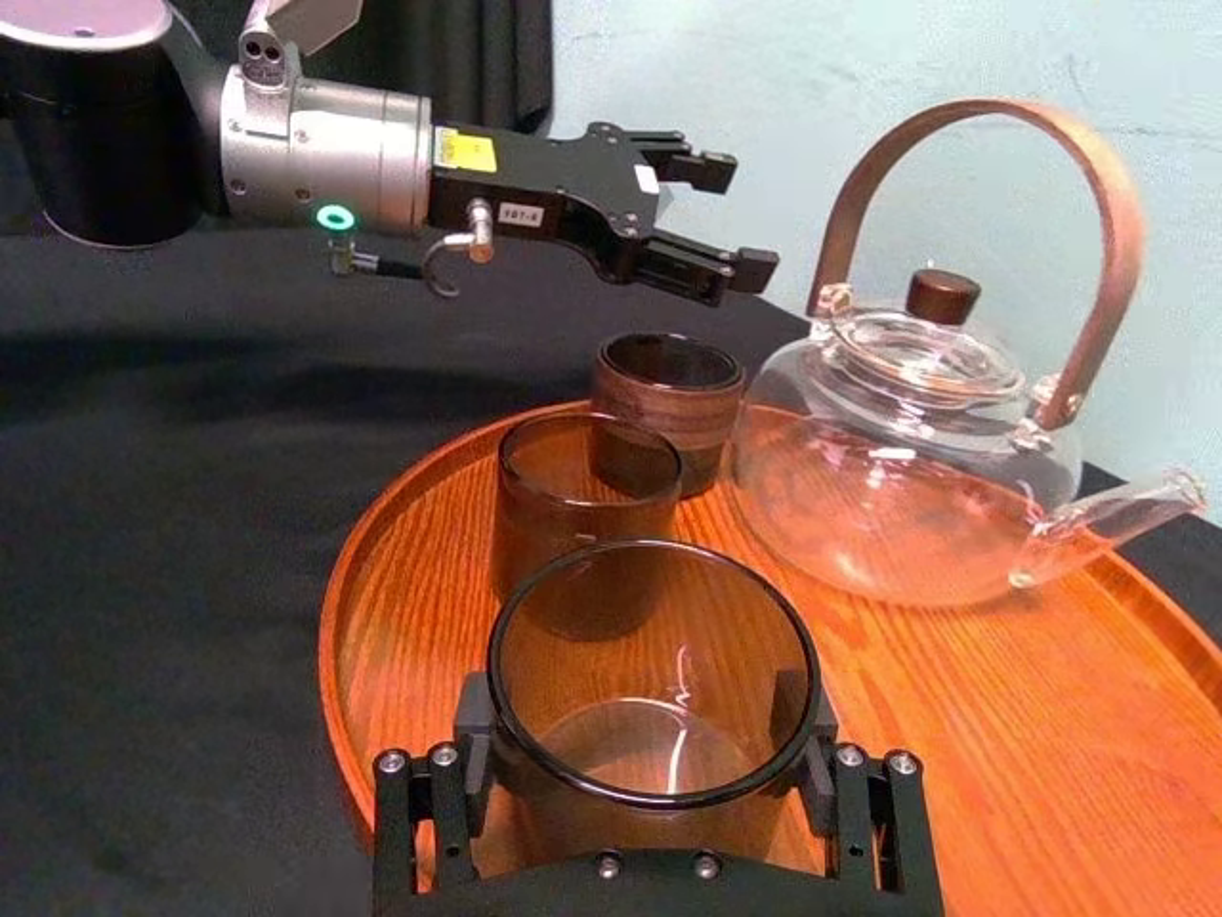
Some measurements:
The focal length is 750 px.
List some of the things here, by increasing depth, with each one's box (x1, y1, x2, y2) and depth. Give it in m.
round wooden tray: [319, 415, 1222, 915], 0.258 m
glass teapot: [727, 99, 1205, 606], 0.286 m

